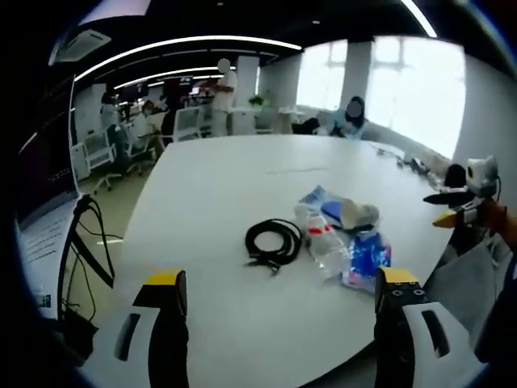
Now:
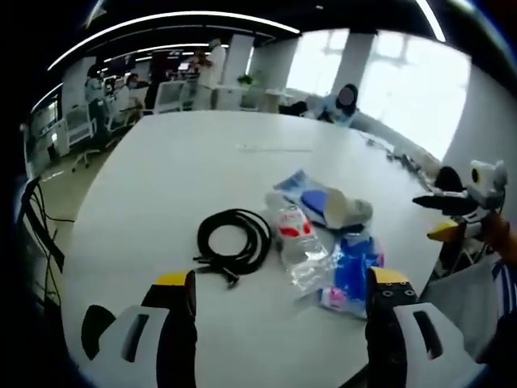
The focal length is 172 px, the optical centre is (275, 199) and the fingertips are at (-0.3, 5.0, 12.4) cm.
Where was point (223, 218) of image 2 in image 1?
[263, 226]
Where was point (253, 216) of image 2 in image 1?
[286, 223]
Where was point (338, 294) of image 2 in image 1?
[354, 275]
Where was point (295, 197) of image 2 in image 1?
[316, 208]
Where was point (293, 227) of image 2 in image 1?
[318, 227]
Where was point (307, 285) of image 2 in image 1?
[331, 270]
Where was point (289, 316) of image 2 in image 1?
[318, 293]
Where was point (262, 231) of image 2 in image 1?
[294, 234]
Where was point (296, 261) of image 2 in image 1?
[321, 253]
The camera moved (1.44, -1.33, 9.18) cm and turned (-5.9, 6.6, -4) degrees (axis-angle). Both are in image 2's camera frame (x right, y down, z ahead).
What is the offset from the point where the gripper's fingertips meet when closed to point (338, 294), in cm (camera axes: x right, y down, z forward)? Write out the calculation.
Same point in image 1: (354, 275)
Lens distortion: significant, but it mostly cancels in the depth
Without the rotation = (354, 275) rotated by (5.9, -6.6, 4) degrees = (324, 256)
Parallax in y = 256 − 294 = -38 px
Pixels from centre = 256 − 199 = 57 px
Depth = (focal length × move down − pixels from centre × move ahead) / parallax = (172 × (-1.33) − 57 × 9.18) / (-38) = (-228.76 − 523.26) / (-38) = -752.02 / (-38) = 19.8 cm
Right of the camera ≈ 8.5 cm
Down from the camera ≈ 13.0 cm
From the fingertips = (right, down, depth) − fingertips = (8.5, 13.0, 19.8) − (-0.3, 5.0, 12.4) = (8.8, 8.0, 7.4) cm
Between the fingers? no
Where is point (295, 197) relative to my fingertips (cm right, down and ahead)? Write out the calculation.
Same point in image 1: (316, 208)
Lens distortion: small
Without the rotation = (316, 208) rotated by (5.9, -6.6, 4) degrees = (295, 192)
Parallax in y = 192 − 197 = -5 px, too small to triangulate
Depth by eye ≈ 36.0 cm
Right of the camera = (x − centre x) × depth / focal length = (295 − 275) × 36.0 / 172 = 4.2 cm
Down from the camera = (y − centre y) × depth / focal length = (197 − 199) × 36.0 / 172 = -0.4 cm
From the fingertips = (right, down, depth) − fingertips = (4.2, -0.4, 36.0) − (-0.3, 5.0, 12.4) = (4.5, -5.4, 23.6) cm
Between the fingers? no
